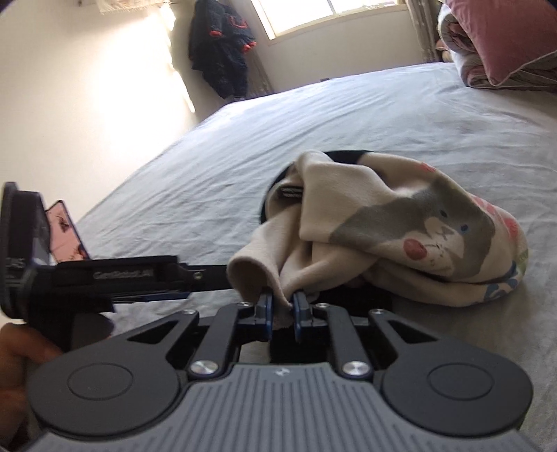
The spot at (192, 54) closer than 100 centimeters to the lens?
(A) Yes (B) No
B
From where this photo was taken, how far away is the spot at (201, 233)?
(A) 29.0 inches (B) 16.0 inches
B
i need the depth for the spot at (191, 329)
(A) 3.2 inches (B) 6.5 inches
A
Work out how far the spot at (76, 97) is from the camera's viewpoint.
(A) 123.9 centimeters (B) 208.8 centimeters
A
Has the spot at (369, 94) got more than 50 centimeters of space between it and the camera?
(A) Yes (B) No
A
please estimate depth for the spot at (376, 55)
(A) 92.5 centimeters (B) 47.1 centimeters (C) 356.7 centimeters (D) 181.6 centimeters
D
